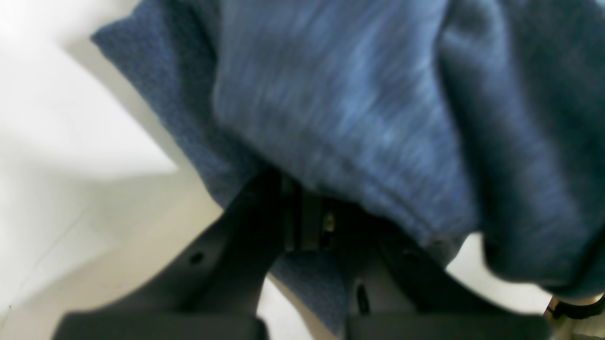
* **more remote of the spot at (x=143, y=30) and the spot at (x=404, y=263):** the spot at (x=143, y=30)
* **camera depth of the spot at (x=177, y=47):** 9.0 cm
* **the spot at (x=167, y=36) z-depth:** 8.8 cm
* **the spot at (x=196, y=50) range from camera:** 9.2 cm
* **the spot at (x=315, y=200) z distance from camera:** 9.1 cm
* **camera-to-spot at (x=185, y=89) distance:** 9.3 cm
